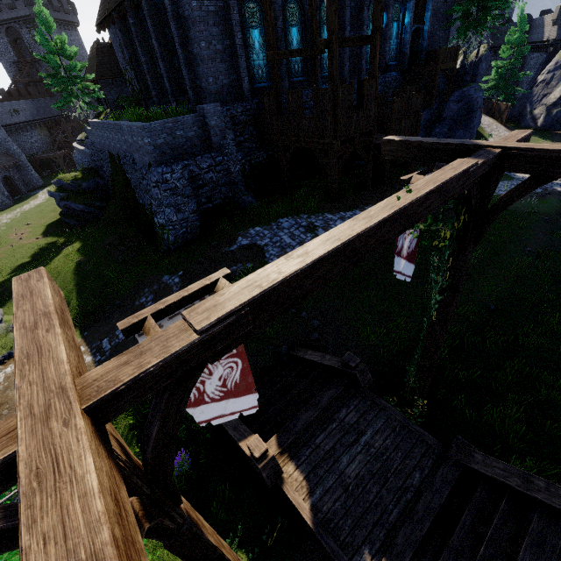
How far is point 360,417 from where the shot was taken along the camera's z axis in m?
6.53

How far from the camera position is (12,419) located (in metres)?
1.42

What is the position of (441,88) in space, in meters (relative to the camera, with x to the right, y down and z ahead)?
(16.43, -19.66, 28.66)

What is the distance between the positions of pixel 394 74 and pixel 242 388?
29571 mm

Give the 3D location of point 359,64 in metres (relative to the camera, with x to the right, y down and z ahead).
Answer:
(6.02, -16.41, 21.30)

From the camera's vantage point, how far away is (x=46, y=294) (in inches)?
88.7

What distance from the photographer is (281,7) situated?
16188 mm

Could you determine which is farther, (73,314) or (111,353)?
(73,314)

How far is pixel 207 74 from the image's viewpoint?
15.2 metres

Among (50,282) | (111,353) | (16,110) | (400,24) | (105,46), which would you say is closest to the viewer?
(50,282)

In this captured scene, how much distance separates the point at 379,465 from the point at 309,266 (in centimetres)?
555

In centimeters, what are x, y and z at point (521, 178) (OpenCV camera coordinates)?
(1945, -823, 2259)

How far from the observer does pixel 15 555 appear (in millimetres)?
2768

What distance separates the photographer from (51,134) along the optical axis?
46844 mm

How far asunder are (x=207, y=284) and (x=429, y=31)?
115ft

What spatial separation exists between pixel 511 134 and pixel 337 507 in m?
7.17

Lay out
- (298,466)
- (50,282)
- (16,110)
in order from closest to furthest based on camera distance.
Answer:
1. (50,282)
2. (298,466)
3. (16,110)

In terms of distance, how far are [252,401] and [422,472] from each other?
4364 millimetres

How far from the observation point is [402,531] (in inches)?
187

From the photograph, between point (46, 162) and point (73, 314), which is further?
point (46, 162)

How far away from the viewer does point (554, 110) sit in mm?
31969

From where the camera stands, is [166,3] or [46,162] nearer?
[166,3]

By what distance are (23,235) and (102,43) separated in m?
22.3
